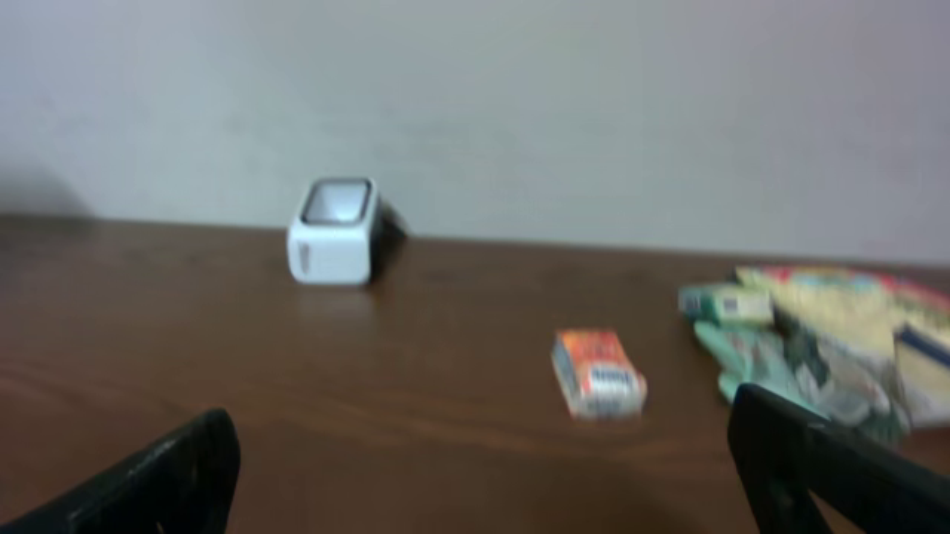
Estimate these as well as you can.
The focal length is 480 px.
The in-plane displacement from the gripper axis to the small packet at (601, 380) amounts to 9 cm right and 15 cm down.
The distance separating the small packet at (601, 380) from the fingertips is 28 cm.
